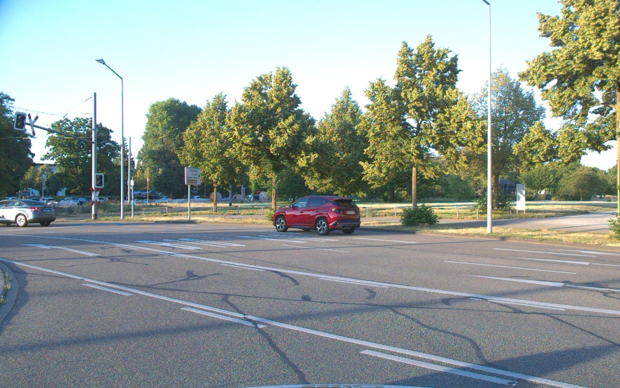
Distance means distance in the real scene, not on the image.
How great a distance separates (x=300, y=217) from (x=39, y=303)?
16470 millimetres

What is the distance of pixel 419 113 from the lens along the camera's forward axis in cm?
2710

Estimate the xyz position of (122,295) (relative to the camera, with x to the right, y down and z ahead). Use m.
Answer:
(-2.95, 1.53, 8.00)

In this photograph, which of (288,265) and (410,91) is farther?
(410,91)

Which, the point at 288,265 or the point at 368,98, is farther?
the point at 368,98

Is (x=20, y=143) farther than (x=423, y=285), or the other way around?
(x=20, y=143)

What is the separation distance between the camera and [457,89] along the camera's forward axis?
996 inches

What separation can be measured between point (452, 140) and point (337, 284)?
56.7ft

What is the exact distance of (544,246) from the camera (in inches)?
704

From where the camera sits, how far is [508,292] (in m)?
8.76

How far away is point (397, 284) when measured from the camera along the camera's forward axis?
30.9ft

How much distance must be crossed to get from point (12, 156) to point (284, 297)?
63.2m

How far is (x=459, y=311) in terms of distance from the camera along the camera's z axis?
717 cm

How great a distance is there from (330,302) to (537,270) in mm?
6096

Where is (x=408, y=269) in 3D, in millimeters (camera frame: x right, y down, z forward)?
(2040, 1647, 11412)

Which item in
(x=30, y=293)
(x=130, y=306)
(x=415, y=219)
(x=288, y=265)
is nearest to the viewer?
(x=130, y=306)

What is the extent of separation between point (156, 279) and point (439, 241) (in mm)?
12144

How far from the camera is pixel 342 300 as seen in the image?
7.88 metres

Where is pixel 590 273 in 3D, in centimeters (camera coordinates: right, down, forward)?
(597, 169, 1128)

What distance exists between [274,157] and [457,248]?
1868cm

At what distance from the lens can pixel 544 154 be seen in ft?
68.4

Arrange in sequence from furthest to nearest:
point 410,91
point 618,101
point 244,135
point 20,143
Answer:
point 20,143
point 244,135
point 410,91
point 618,101

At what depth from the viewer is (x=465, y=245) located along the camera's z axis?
1758 cm
